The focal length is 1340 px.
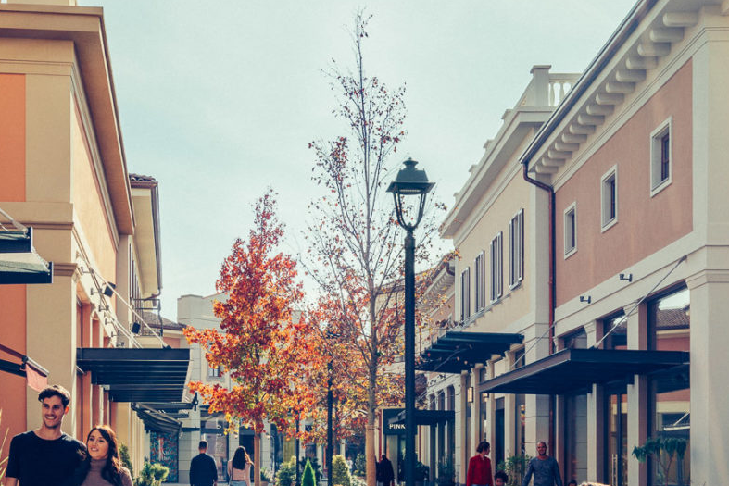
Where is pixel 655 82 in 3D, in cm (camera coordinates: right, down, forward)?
(442, -245, 2019)

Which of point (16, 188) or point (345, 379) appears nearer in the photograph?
point (16, 188)

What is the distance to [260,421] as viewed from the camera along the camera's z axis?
109 ft

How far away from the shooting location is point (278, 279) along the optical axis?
35158mm

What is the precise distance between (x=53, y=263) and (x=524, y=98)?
14715 mm

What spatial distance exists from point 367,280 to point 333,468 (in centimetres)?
502

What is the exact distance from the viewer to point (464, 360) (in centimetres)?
3145

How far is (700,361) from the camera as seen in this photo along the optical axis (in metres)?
17.4

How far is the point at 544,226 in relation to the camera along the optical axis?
28874mm

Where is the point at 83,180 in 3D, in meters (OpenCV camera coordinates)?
(-4.58, -1.02, 23.06)

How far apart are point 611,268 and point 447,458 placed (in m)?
20.9

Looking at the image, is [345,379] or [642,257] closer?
[642,257]

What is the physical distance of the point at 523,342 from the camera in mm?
30407

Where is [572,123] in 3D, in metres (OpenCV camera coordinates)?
(3.85, -2.22, 24.70)

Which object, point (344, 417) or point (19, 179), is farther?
point (344, 417)

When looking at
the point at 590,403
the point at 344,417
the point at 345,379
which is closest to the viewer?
the point at 590,403

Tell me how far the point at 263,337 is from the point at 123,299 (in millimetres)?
4617

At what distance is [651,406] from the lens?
67.5ft

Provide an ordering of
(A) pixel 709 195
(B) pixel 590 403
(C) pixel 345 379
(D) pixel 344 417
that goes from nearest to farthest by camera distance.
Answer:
1. (A) pixel 709 195
2. (B) pixel 590 403
3. (C) pixel 345 379
4. (D) pixel 344 417

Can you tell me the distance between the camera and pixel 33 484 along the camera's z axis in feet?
26.4

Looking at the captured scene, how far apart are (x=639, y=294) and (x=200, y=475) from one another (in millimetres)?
10296

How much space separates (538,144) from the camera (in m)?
27.4

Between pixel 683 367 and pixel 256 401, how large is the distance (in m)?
16.1
